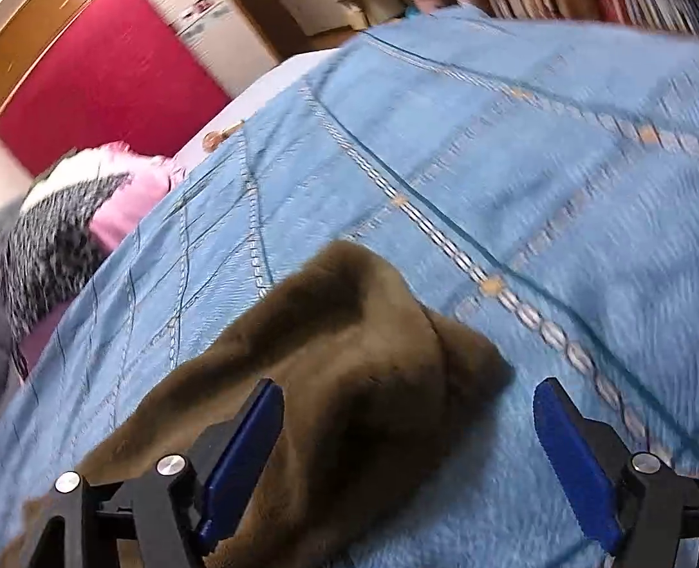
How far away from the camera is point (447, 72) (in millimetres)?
362

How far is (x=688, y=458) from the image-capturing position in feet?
0.265

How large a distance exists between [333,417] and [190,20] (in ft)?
13.131

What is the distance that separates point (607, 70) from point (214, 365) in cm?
34.8

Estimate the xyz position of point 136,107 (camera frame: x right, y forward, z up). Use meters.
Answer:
(-1.882, 2.811, 1.475)

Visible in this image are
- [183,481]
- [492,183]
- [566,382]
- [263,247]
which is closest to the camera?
[183,481]

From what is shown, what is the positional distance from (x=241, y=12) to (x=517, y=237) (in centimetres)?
403.3

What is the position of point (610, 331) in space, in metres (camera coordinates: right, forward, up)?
(0.097, 0.124, -0.018)

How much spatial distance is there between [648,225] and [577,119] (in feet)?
0.370

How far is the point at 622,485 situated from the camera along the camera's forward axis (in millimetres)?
59

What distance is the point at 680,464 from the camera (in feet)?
0.269

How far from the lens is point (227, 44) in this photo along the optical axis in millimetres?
3105

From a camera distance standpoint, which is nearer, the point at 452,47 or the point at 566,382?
the point at 566,382

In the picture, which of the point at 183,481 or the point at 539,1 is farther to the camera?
the point at 539,1

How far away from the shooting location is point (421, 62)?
411 mm

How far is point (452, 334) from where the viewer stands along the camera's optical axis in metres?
0.147

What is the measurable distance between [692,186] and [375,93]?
0.371 metres

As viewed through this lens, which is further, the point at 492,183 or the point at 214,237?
the point at 214,237

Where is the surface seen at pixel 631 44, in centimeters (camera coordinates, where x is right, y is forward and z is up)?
(22.4, 22.0, 20.1)

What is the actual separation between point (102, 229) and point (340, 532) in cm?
114.8

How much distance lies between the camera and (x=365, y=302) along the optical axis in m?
0.188

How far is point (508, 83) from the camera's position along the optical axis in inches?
11.32

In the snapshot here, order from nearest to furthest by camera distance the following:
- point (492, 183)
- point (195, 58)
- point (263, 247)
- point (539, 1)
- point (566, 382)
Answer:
point (566, 382) → point (492, 183) → point (263, 247) → point (539, 1) → point (195, 58)
